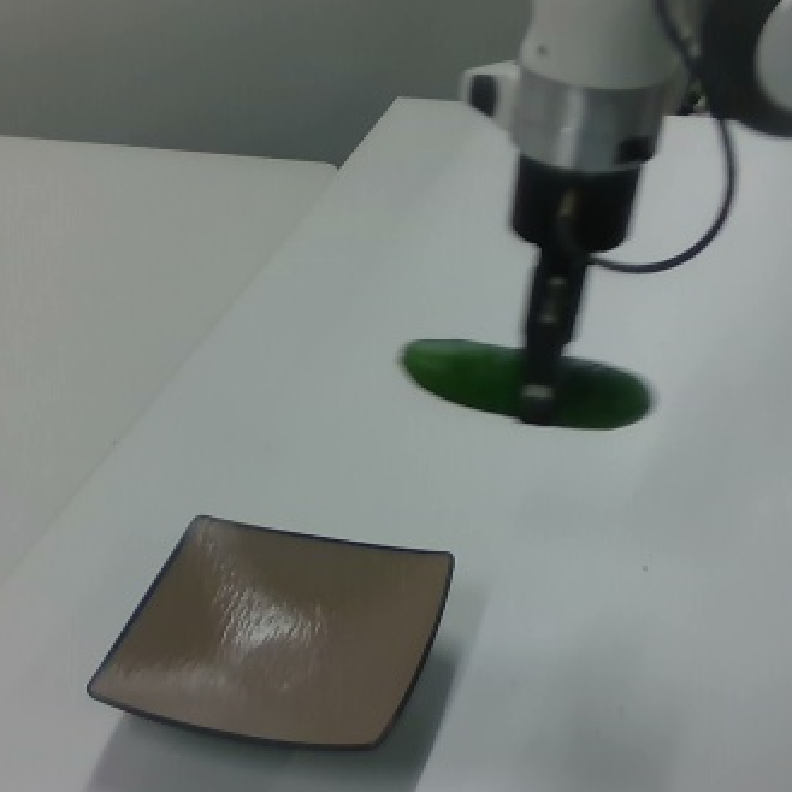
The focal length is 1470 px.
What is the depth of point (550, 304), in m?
0.875
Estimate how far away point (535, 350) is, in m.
0.889
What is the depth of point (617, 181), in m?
0.857
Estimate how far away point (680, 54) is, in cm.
82.2
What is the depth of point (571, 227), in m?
0.864
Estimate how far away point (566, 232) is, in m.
0.865
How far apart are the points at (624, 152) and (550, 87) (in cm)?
5.7
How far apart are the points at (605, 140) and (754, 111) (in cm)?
10.6
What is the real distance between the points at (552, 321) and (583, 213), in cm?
6.5
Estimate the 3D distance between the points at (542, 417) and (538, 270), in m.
0.097
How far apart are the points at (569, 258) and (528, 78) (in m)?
0.109
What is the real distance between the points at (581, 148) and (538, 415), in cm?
18.5
